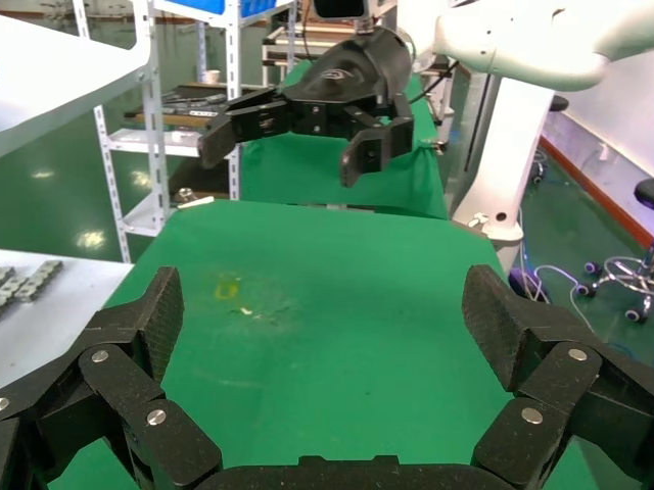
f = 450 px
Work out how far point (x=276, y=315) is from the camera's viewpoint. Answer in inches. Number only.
24
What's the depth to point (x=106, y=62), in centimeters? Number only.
58
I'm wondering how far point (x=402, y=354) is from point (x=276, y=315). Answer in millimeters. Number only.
174
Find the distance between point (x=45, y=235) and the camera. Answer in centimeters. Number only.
219
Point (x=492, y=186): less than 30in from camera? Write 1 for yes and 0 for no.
0
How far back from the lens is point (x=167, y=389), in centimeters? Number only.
48
